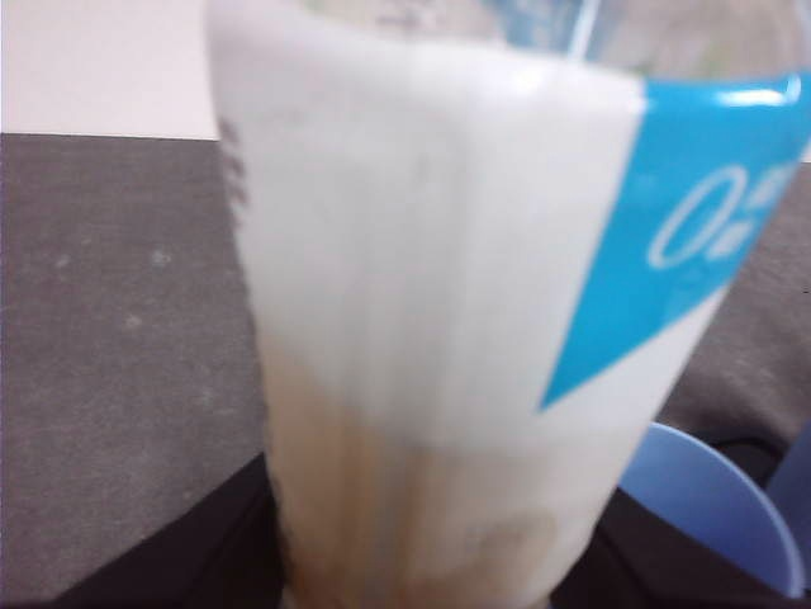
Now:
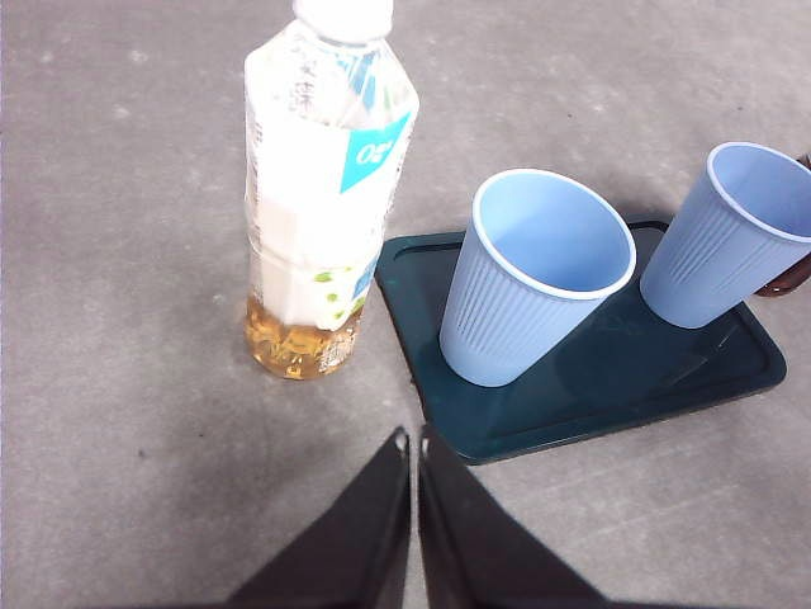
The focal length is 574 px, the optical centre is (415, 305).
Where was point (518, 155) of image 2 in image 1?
hidden
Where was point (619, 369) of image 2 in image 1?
out of view
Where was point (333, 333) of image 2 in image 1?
out of view
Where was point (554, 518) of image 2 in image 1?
out of view
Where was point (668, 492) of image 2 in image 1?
out of view
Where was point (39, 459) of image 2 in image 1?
out of view
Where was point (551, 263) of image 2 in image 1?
hidden
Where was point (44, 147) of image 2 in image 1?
[38, 367]
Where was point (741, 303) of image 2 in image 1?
out of view
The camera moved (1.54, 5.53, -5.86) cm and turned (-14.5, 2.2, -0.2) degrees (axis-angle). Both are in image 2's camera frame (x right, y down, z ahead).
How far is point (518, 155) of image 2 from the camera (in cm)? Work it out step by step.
Same point in image 1: hidden, so can't triangulate
Depth by eye ≈ 48.9 cm
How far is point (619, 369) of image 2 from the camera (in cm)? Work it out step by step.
Same point in image 1: out of view, so can't triangulate
Depth by eye ≈ 37.1 cm
